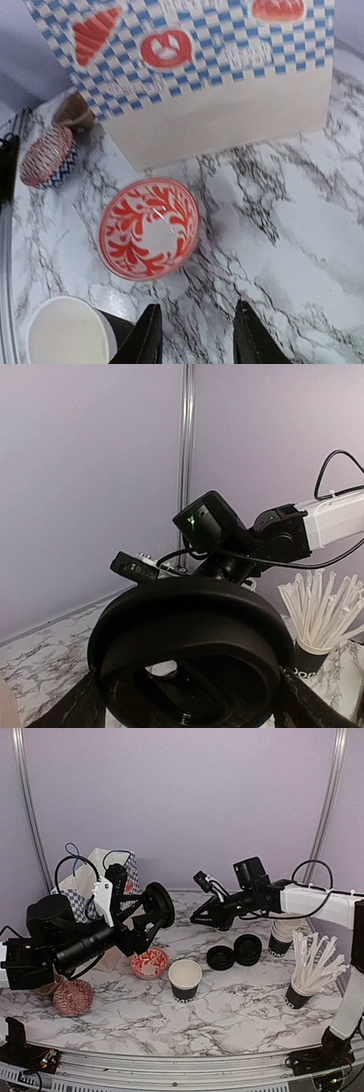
The actual distance between the red patterned bowl at column 149, row 228 and the checkered paper bag at column 185, row 65 is close to 188 mm.
The range from the camera to the red patterned bowl at column 149, row 228 is 315 mm.
The z-distance from the camera to the checkered paper bag at column 185, row 65 is 257 mm.
The direct distance between point column 286, row 44 and point column 94, row 299 works out to 363 mm.
Seen from the camera, point column 172, row 188 lies at a depth of 290 mm.
Comparing how far point column 286, row 44 and point column 264, row 137 are from the camera, the nearer is point column 286, row 44.
The z-distance from the camera to point column 176, row 297 is 275 mm.
